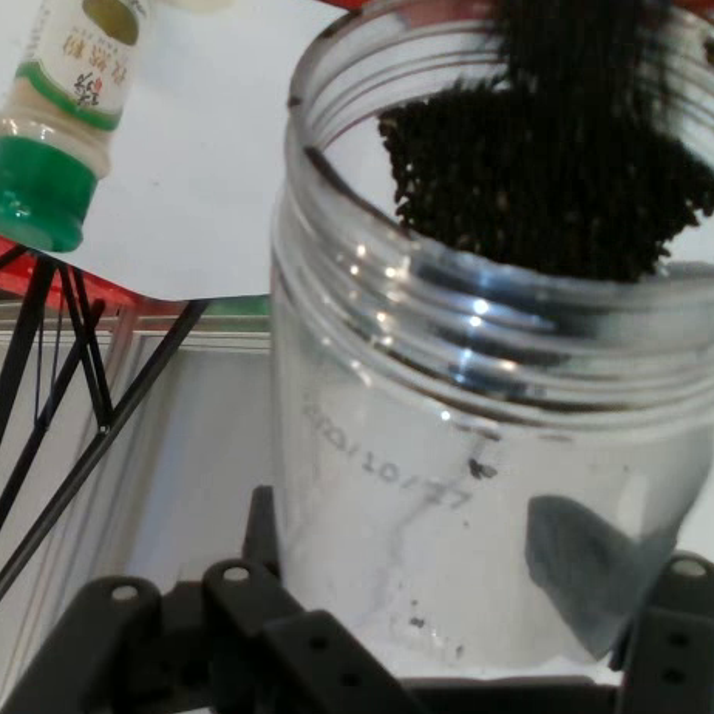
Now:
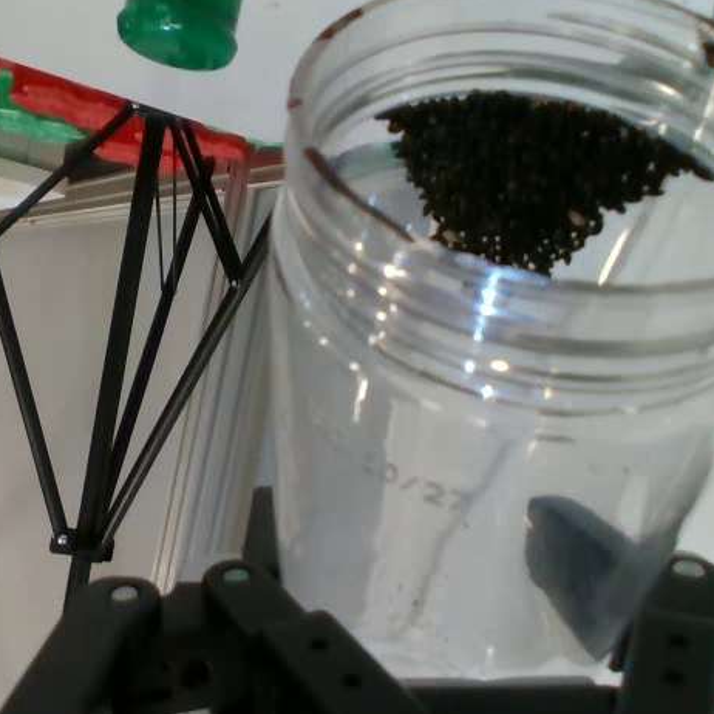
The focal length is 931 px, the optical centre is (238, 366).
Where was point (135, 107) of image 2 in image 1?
[27, 247]
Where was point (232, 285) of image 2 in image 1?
[101, 430]
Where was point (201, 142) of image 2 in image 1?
[91, 287]
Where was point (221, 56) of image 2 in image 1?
[68, 242]
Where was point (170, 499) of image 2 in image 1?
[16, 642]
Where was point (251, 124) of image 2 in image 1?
[140, 279]
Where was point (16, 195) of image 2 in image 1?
out of view
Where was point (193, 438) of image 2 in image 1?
[48, 578]
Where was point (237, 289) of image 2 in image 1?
[106, 434]
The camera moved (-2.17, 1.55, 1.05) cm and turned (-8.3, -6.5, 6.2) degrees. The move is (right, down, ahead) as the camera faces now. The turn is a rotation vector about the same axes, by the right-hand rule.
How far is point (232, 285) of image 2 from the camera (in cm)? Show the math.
In image 1: (101, 430)
Lens distortion: small
Without the rotation = (101, 430) rotated by (8.3, 6.5, -6.2) degrees = (208, 304)
Parallax in x = 208 − 232 = -24 px
Pixels from centre = 208 − 238 = -30 px
Depth = (focal length × move right − pixels from centre × move ahead) ÷ parallax = (931 × (-2.17) − (-30) × 1.05) ÷ (-24) = (-2020.27 − (-31.5)) ÷ (-24) = -1988.77 ÷ (-24) = 82.9 cm
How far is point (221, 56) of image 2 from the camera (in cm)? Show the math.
In image 1: (68, 242)
Lens distortion: small
Without the rotation = (68, 242) rotated by (8.3, 6.5, -6.2) degrees = (152, 118)
Parallax in x = 152 − 221 = -69 px
Pixels from centre = 152 − 238 = -86 px
Depth = (focal length × move right − pixels from centre × move ahead) ÷ parallax = (931 × (-2.17) − (-86) × 1.05) ÷ (-69) = (-2020.27 − (-90.3)) ÷ (-69) = -1929.97 ÷ (-69) = 28.0 cm
